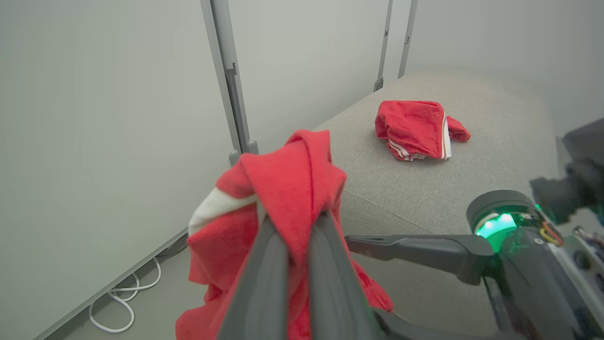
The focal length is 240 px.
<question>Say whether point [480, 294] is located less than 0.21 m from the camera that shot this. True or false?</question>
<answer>False.</answer>
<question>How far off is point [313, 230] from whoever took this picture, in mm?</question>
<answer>77 mm.</answer>
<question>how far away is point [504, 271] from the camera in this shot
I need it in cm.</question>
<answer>11.3 cm.</answer>
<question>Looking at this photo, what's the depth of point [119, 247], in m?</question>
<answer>0.584 m.</answer>
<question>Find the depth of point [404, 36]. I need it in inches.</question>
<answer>52.3 in.</answer>
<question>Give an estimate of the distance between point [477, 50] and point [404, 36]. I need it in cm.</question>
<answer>39.4 cm.</answer>
